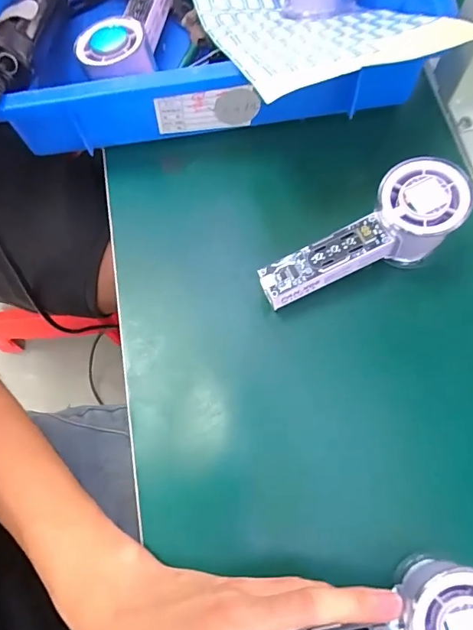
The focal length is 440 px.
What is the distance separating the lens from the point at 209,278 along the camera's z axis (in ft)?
1.359

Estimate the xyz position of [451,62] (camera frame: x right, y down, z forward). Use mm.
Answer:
(180, -212, 382)

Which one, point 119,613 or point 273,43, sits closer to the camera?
point 119,613

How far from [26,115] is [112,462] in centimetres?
31.0

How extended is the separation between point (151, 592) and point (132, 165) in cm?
33.3

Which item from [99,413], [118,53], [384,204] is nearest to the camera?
[384,204]

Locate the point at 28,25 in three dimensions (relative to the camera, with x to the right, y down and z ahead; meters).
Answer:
(-0.157, -0.219, 0.338)

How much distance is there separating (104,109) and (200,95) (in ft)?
0.246

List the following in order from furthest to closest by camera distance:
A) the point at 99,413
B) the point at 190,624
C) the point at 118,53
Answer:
the point at 99,413, the point at 118,53, the point at 190,624

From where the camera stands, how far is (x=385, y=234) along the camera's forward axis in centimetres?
30.7

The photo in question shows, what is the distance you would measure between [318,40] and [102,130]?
0.185 metres

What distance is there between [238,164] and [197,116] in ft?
0.170

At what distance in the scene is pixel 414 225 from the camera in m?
0.296

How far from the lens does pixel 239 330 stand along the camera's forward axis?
1.356ft

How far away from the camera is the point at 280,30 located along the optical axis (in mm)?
380

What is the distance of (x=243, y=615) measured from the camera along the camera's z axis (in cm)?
21.9

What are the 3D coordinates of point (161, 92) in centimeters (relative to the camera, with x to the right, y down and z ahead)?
(-5.6, -16.4, 32.9)

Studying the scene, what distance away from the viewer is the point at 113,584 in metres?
0.245

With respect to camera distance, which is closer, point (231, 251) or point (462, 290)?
point (462, 290)

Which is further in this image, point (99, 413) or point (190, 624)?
point (99, 413)

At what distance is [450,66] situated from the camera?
38.5cm

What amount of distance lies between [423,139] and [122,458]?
1.315 ft

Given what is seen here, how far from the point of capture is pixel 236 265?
1.355ft
